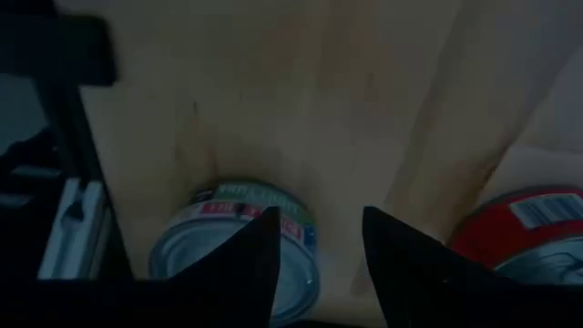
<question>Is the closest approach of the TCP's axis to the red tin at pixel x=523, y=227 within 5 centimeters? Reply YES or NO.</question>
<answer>NO</answer>
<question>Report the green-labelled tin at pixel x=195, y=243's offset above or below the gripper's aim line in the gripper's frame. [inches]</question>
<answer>1.0 inches down</answer>
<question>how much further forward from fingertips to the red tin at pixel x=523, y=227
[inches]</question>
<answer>0.7 inches</answer>
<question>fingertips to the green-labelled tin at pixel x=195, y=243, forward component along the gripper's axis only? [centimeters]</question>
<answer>1.9 centimeters</answer>
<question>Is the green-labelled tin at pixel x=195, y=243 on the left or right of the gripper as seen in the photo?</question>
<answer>left</answer>
